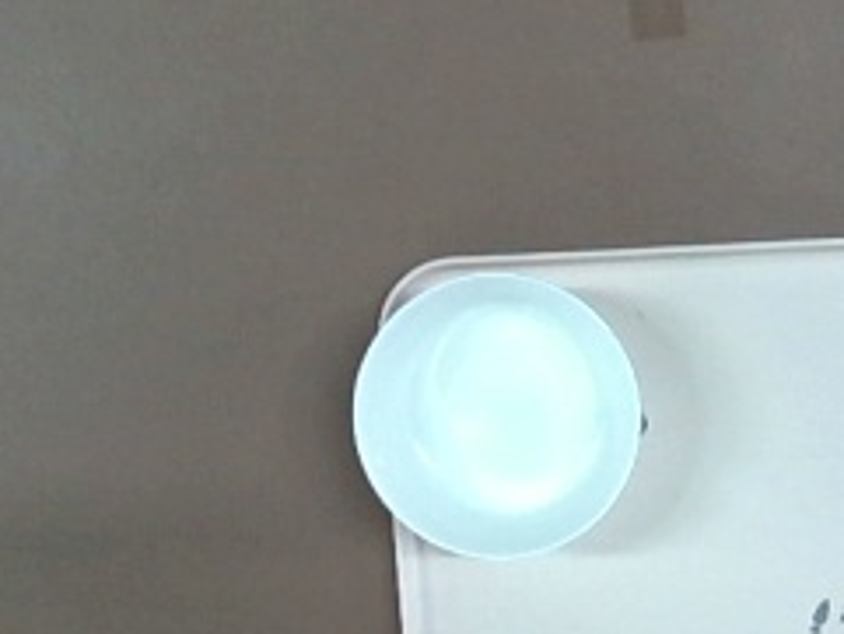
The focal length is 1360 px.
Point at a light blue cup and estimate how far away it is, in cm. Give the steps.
Position in the image: (495, 401)
Endpoints: (355, 416), (639, 416)
Size in pixels = 639 - 355 = 284 px
Real size: about 11.8 cm
Depth = focal length * real size / size in pixels = 1360 * 11.8 / 284 = 56.5 cm
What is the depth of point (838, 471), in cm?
61.9
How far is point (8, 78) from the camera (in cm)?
59.0
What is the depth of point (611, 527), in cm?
62.3
